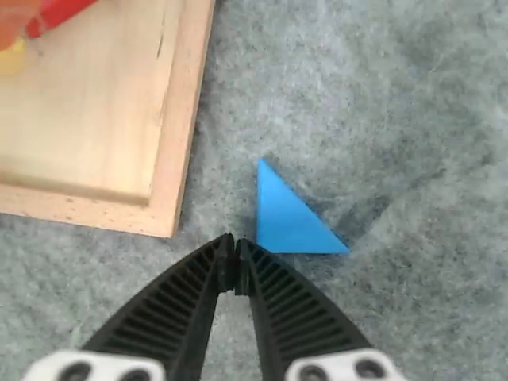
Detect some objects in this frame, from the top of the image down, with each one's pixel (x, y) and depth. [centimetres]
1. yellow block: [12, 59], 12.7 cm
2. wooden tray: [97, 127], 12.9 cm
3. blue triangle block: [286, 225], 13.0 cm

